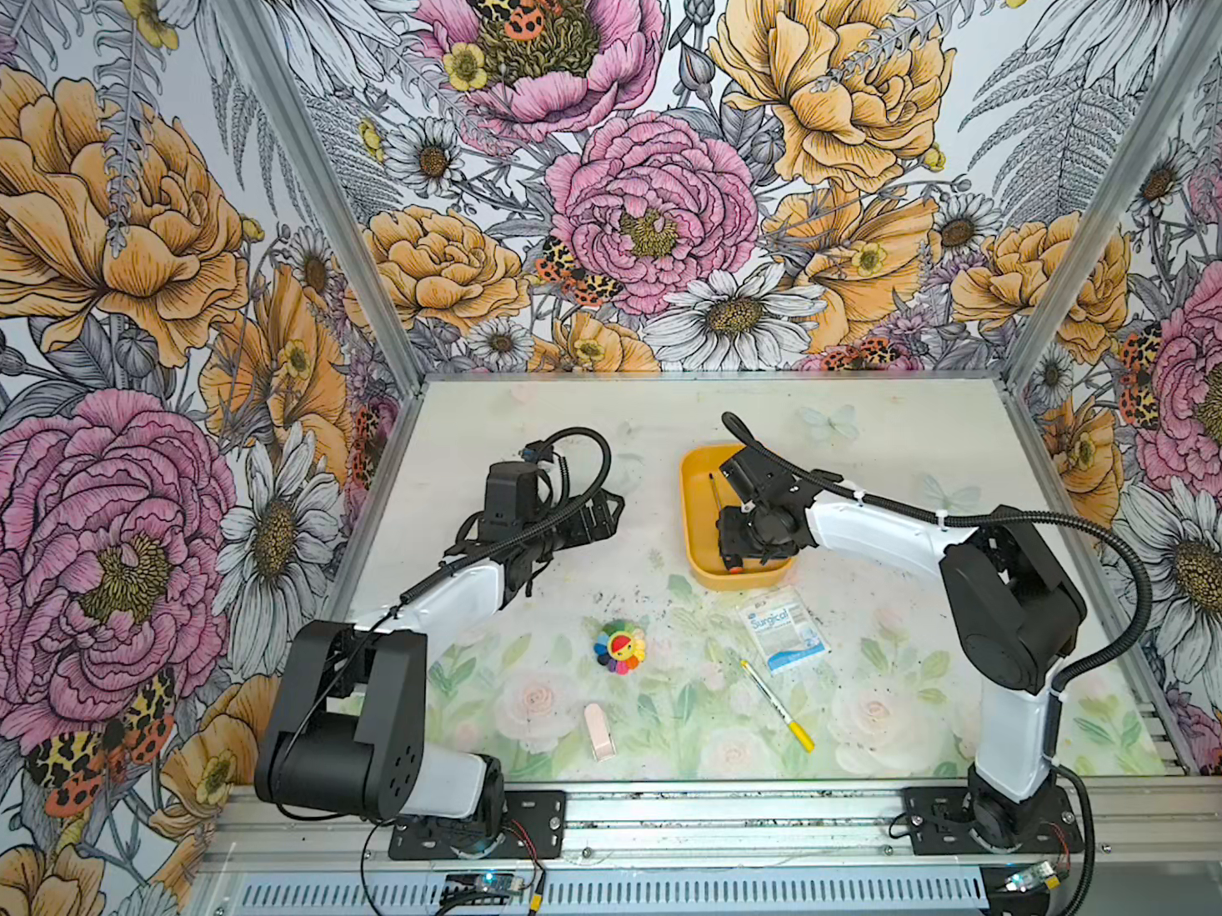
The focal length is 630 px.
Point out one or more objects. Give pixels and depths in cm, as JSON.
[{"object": "blue white sachet packet", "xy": [785, 638], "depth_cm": 90.5}, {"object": "pink eraser block", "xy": [594, 718], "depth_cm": 80.5}, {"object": "colourful round fidget toy", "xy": [619, 647], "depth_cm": 88.0}, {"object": "small yellow-handled screwdriver", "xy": [801, 738], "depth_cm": 81.5}]
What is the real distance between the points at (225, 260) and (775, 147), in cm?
74.4
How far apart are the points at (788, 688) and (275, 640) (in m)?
0.706
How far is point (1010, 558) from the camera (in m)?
0.567
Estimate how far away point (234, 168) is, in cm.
79.0
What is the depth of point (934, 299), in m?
1.148
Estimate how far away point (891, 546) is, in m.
0.599
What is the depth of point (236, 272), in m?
0.791
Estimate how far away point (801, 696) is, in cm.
85.5
